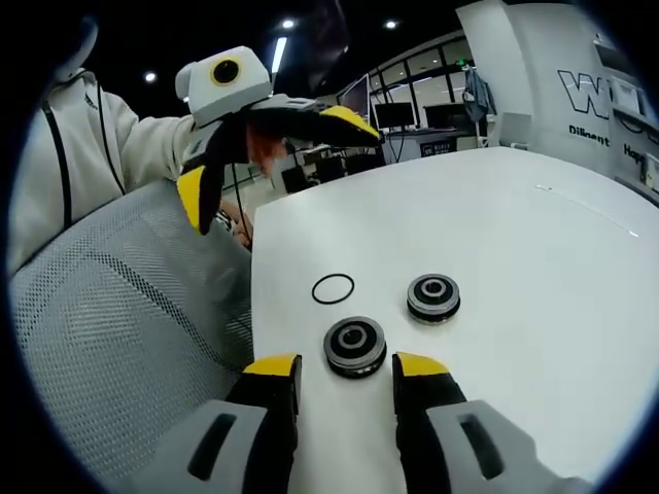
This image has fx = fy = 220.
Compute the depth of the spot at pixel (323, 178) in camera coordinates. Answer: 373.6 cm.
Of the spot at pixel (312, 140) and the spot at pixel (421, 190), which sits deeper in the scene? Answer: The spot at pixel (421, 190).
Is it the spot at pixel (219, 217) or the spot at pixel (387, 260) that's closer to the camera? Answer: The spot at pixel (387, 260).
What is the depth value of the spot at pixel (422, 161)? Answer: 64.3 cm.
